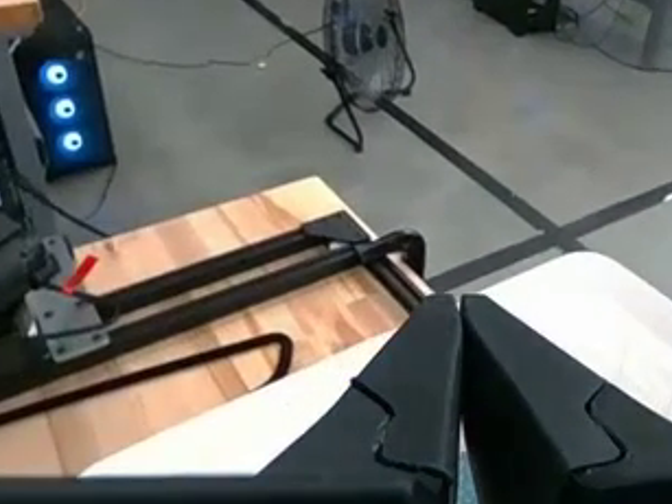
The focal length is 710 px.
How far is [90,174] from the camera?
2398 mm

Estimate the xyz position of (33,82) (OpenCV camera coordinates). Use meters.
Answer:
(-0.869, -0.495, 2.126)

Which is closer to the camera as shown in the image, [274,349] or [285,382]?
[285,382]

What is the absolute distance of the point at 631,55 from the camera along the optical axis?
3208 mm

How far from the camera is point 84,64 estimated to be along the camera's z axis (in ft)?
7.092

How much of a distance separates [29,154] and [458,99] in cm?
176.7

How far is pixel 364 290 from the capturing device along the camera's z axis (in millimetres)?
786

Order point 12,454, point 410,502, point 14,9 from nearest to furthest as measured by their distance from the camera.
point 410,502
point 12,454
point 14,9

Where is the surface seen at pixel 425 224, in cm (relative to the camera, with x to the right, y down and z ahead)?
(28.6, -8.8, 222.1)

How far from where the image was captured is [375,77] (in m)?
2.617

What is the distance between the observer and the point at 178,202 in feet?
7.464

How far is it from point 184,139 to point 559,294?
87.94 inches

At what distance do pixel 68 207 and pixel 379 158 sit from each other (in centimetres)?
101.9

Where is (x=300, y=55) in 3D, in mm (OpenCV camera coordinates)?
(-148, -864, 3118)

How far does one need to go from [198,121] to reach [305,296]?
201.3 centimetres

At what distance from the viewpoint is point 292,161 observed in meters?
2.480

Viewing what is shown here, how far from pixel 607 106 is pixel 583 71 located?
32.9 centimetres

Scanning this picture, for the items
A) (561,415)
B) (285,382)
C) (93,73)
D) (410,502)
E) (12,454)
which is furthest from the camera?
(93,73)

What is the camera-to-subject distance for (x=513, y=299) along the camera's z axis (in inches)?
18.43

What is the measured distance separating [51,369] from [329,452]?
68.2cm

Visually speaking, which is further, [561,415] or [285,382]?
[285,382]

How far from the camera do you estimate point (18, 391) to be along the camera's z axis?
0.682 m

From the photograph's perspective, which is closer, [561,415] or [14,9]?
[561,415]
